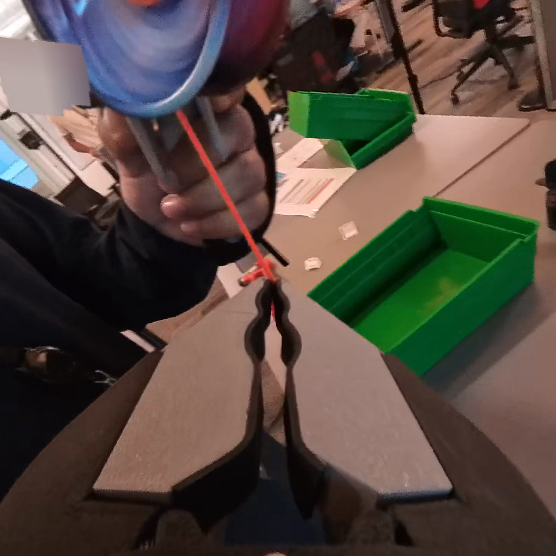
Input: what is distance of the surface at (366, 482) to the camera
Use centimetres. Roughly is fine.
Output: 6
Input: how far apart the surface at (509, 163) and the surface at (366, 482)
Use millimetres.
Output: 881
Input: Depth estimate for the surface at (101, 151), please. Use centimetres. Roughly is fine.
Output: 383
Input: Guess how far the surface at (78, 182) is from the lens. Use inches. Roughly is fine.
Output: 167
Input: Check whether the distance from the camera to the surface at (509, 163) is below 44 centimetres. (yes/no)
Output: No.
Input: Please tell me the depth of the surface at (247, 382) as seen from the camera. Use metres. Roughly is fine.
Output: 0.08
